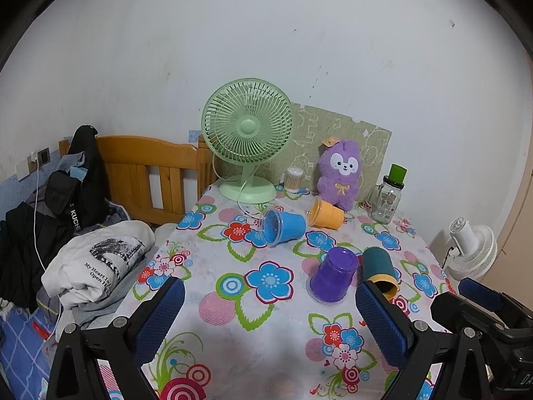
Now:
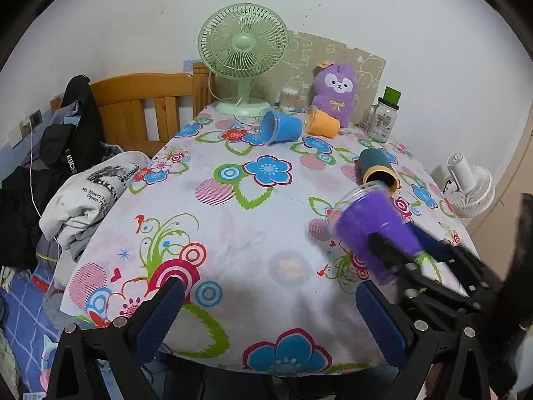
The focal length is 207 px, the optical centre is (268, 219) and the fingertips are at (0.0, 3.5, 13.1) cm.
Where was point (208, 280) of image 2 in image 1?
[213, 399]
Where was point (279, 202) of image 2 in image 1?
[279, 322]
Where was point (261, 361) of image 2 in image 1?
out of view
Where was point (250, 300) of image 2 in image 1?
out of view
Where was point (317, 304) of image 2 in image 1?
out of view
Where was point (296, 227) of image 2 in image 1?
[293, 348]
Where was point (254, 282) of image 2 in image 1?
out of view
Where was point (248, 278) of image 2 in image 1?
[247, 397]
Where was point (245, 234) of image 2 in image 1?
[246, 356]
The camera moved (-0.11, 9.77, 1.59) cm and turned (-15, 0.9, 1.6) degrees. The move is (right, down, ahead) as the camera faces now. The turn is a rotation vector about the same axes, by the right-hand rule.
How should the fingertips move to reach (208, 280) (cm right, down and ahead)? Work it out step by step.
Same point in image 1: (213, 399)
Lens distortion: too large to triangulate
Depth: about 19.6 cm
Right of the camera: about -6.1 cm
Down from the camera: about 6.2 cm
Offset = (right, down, depth) - fingertips = (-6.1, 6.2, 19.6) - (0.0, 3.5, 13.1) = (-6.1, 2.7, 6.5) cm
Between the fingers? no
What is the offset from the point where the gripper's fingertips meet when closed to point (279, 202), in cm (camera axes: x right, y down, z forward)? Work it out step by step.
Same point in image 1: (279, 322)
Lens distortion: too large to triangulate
Depth: about 29.1 cm
Right of the camera = (x - centre x) * depth / focal length = (279 - 268) * 29.1 / 207 = 1.5 cm
Down from the camera = (y - centre y) * depth / focal length = (202 - 219) * 29.1 / 207 = -2.4 cm
Offset = (right, down, depth) - fingertips = (1.5, -2.4, 29.1) - (0.0, 3.5, 13.1) = (1.5, -5.9, 16.0) cm
Between the fingers? no
